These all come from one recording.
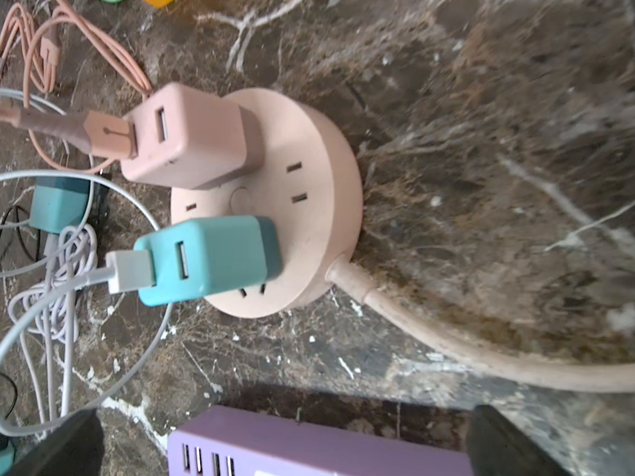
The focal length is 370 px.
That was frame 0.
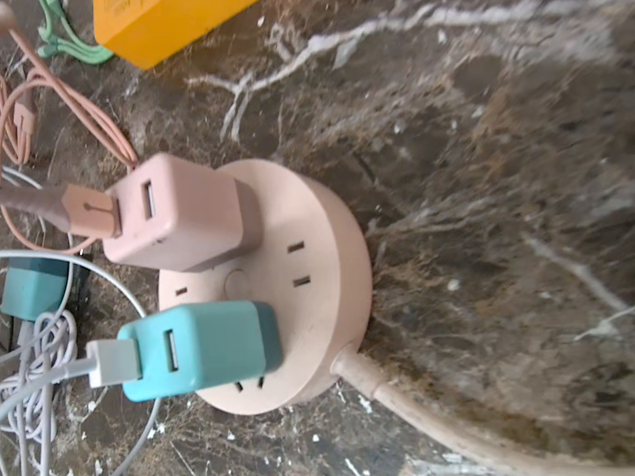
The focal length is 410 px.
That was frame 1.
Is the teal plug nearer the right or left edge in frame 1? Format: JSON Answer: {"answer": "left"}
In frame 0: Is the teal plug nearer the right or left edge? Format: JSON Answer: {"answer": "left"}
